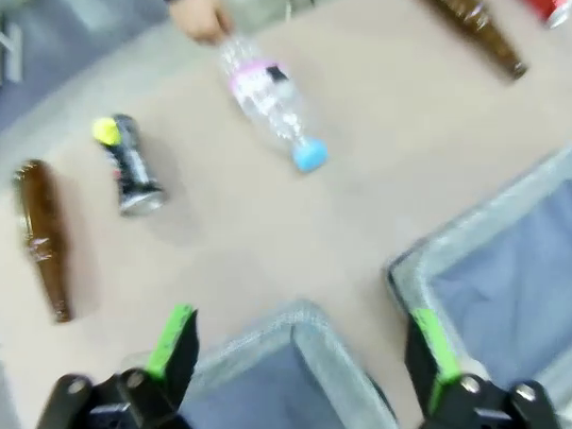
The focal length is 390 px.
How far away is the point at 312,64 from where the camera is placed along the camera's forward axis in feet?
1.376

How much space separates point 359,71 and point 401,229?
0.603 feet

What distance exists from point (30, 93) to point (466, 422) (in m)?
2.117

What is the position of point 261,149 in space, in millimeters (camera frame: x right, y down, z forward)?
(-26, -69, 403)

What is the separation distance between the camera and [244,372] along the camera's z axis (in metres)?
0.347

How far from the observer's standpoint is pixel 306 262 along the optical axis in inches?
14.69

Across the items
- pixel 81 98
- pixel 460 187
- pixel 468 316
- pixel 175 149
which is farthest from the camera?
pixel 81 98

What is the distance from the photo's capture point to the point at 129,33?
1585 mm

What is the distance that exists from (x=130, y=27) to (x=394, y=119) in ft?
5.507

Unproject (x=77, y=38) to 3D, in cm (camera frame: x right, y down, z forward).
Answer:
(-105.8, -90.4, 162.5)

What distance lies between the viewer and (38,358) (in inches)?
14.83

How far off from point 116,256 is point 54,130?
1.480 meters

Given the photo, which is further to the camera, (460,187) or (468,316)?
(460,187)

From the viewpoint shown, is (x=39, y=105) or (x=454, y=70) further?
(x=39, y=105)

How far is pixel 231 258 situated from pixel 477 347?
10.32 inches

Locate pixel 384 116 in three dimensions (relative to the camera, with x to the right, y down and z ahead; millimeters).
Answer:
(106, -106, 397)

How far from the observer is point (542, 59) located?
39.6cm

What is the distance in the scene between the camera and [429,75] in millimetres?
403

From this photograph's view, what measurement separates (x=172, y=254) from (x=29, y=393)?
0.272m

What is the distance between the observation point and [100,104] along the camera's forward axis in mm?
1510

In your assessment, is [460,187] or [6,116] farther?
[6,116]

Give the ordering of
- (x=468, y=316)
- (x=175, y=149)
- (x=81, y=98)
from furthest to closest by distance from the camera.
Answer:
(x=81, y=98)
(x=175, y=149)
(x=468, y=316)

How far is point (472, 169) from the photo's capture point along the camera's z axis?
376 millimetres
